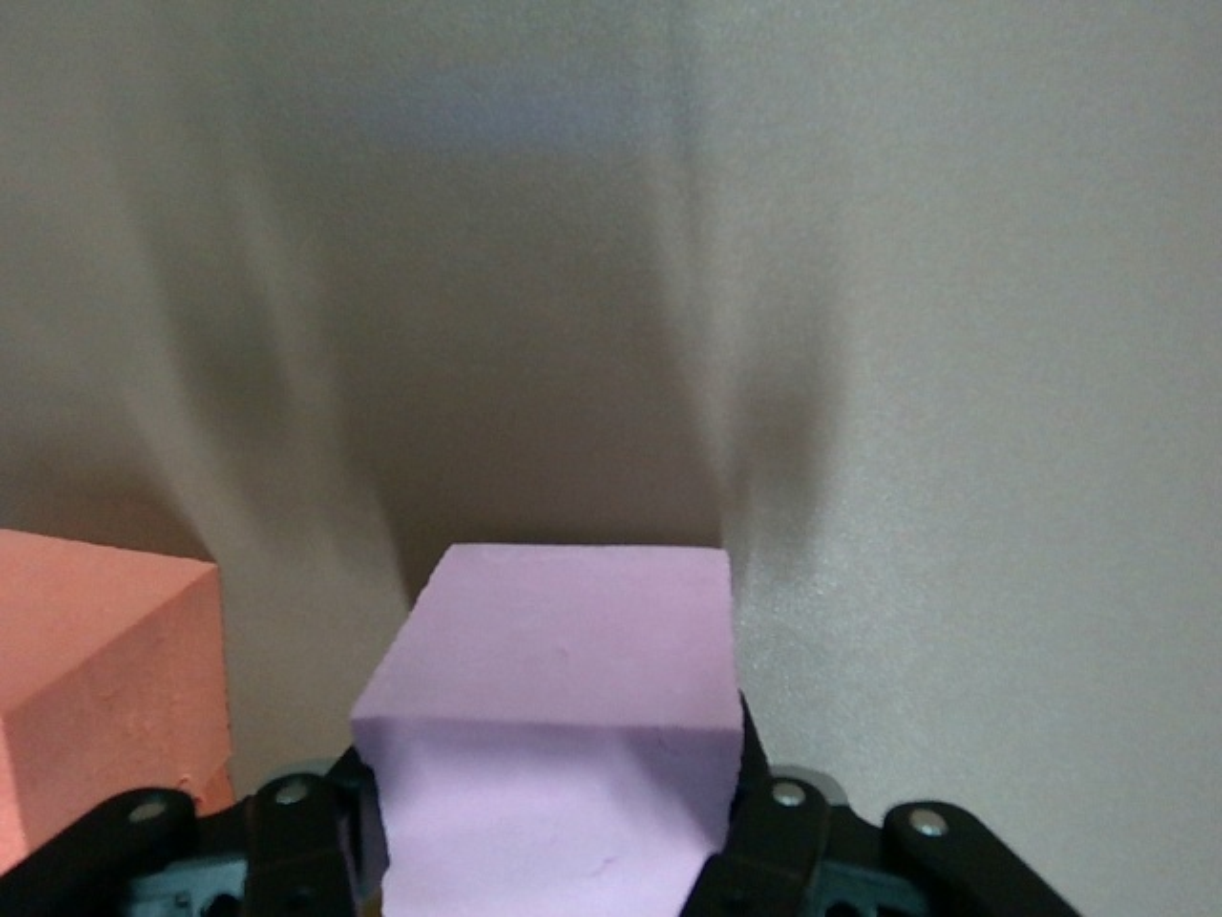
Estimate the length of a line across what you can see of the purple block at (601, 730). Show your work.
True span: about 6.1 cm
Opposite edges: (354, 730), (741, 730)
Span in pixels = 741 - 354 = 387 px
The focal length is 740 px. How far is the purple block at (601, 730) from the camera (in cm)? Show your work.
Depth = focal length * true span / span in pixels = 740 * 6.1 / 387 = 11.7 cm
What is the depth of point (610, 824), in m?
0.12
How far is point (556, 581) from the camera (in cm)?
15.4
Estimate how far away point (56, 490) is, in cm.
18.1
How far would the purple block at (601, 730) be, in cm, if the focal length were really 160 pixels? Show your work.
Depth = focal length * true span / span in pixels = 160 * 6.1 / 387 = 2.5 cm
